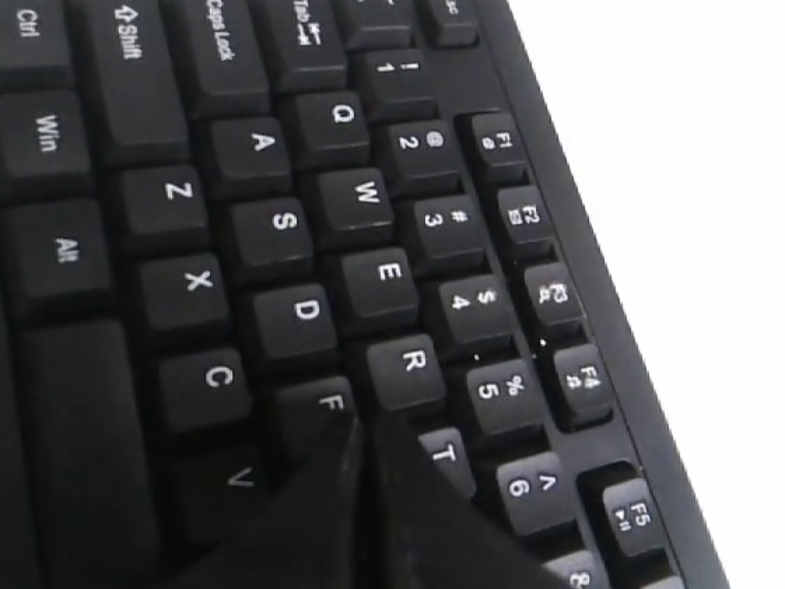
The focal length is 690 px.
Input: Is the keyboard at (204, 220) inside 3 centimetres of the manipulator's finger tips?
A) Yes
B) No
Output: B)
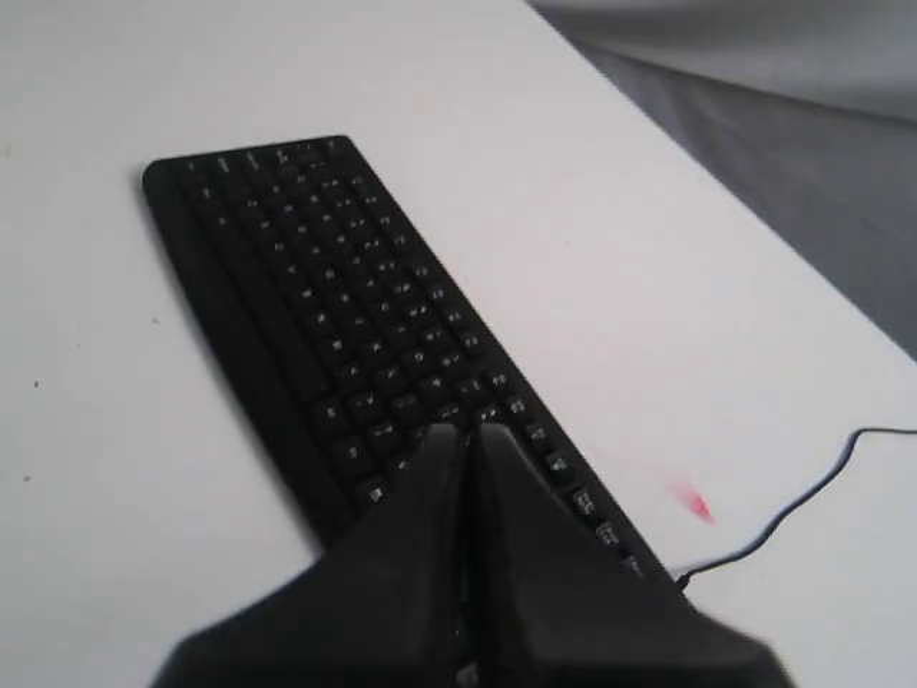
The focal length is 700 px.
Input: Is the keyboard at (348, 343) inside 18 centimetres of the manipulator's finger tips?
A) No
B) Yes
Output: A)
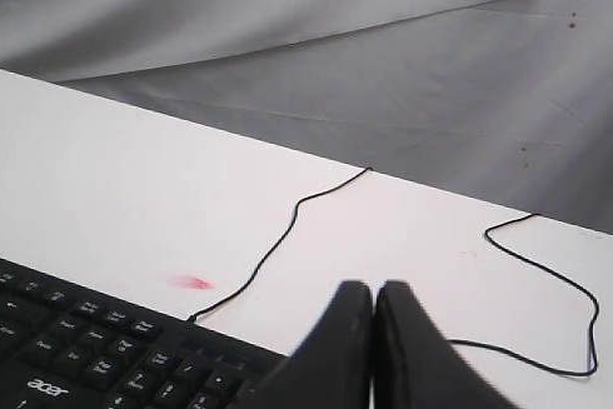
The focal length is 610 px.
Input: Is the keyboard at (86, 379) inside 60 centimetres of the manipulator's finger tips?
A) No
B) Yes
Output: B)
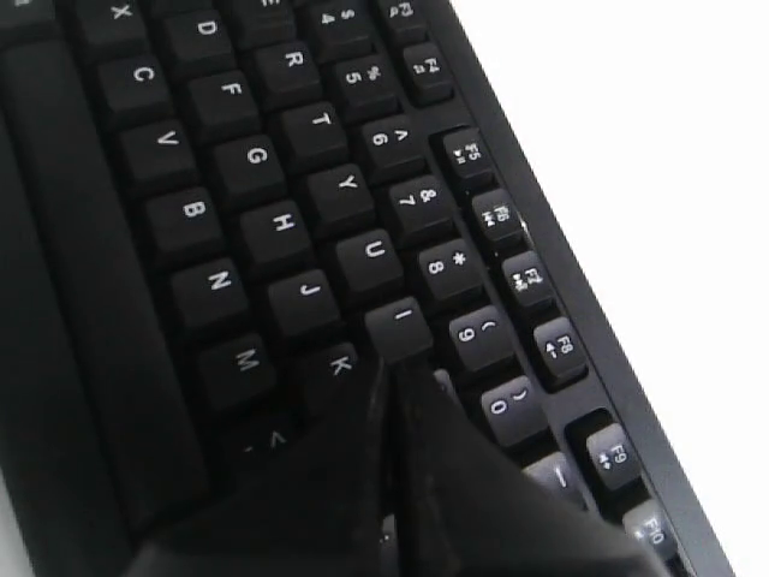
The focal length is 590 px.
Input: Is the keyboard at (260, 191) inside 4.2 centimetres of the manipulator's finger tips?
A) No
B) Yes
Output: A)
